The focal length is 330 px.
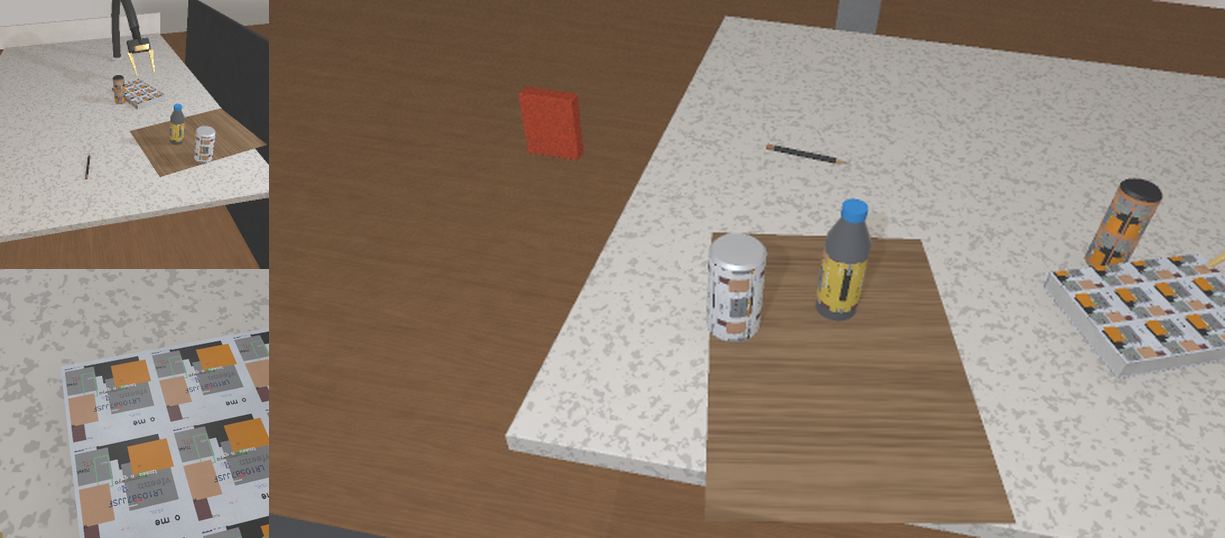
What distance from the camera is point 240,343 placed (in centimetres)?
23.3

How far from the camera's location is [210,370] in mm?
223

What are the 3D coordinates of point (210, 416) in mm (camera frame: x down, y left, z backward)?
(8, -49, -206)

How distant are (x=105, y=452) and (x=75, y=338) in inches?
4.71

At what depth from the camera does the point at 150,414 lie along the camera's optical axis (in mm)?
209

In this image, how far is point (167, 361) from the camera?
0.229 metres

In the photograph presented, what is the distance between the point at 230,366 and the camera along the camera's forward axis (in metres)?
0.223

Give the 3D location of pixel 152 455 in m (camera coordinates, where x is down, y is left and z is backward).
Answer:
(0.031, -0.011, -0.196)

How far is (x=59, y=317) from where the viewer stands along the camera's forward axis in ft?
0.956

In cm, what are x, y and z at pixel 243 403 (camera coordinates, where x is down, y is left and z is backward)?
(0.0, -7.0, -20.9)

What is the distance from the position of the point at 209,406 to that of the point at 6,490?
0.142 m

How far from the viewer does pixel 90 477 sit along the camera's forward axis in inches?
7.56

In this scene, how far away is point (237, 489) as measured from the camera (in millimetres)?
183

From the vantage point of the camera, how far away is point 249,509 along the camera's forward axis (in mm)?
177
